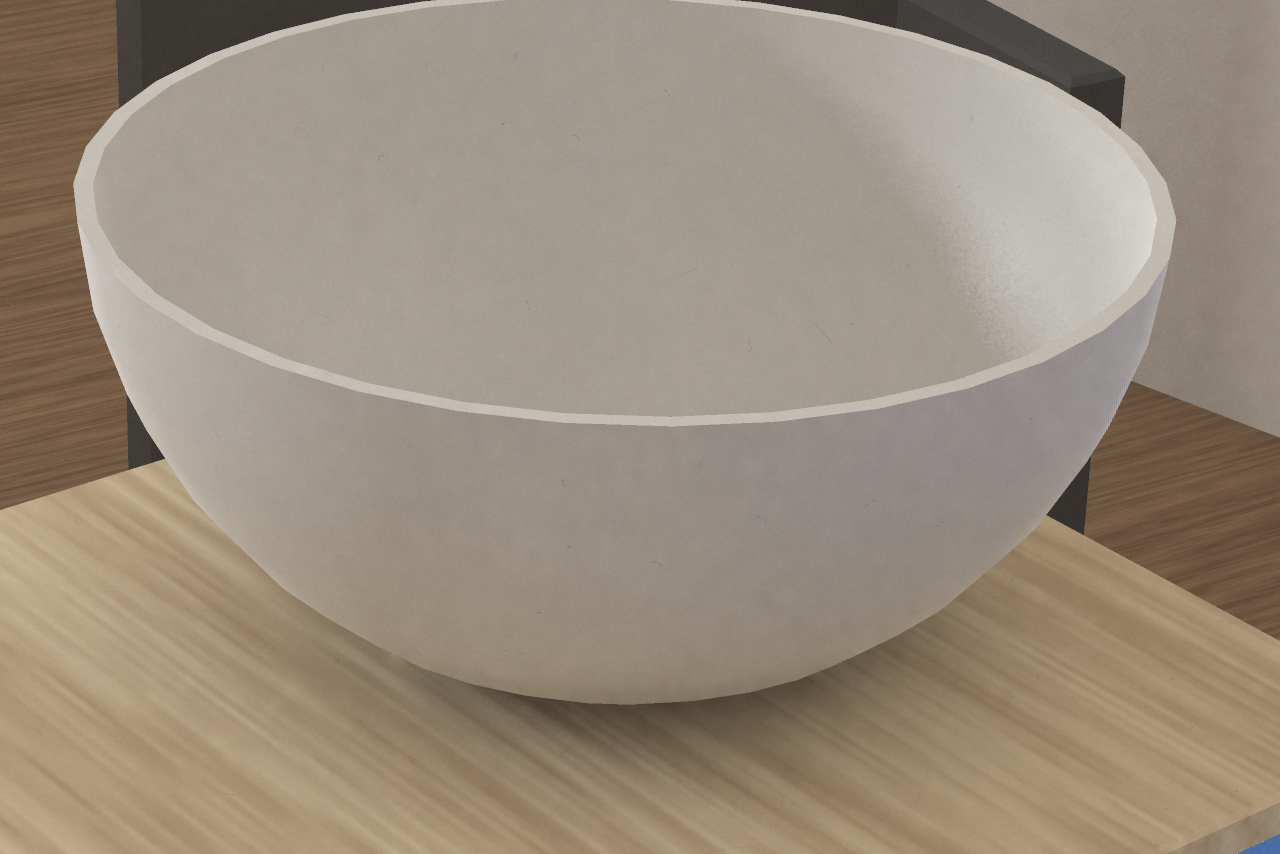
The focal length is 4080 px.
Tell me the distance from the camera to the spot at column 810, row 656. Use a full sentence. The spot at column 810, row 656 has a depth from the camera of 0.612 m.
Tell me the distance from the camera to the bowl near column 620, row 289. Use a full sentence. The bowl near column 620, row 289 has a depth from the camera of 0.720 m.
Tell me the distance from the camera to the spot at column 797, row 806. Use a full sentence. The spot at column 797, row 806 has a depth from the camera of 0.614 m.
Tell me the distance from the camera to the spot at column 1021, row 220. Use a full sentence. The spot at column 1021, row 220 has a depth from the camera of 0.688 m.
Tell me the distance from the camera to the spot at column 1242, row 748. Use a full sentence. The spot at column 1242, row 748 has a depth from the camera of 0.633 m.
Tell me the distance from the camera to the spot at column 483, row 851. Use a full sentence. The spot at column 483, row 851 has a depth from the camera of 0.600 m.
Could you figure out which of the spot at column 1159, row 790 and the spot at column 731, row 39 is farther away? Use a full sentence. Between the spot at column 1159, row 790 and the spot at column 731, row 39, the greater distance from the camera belongs to the spot at column 731, row 39.
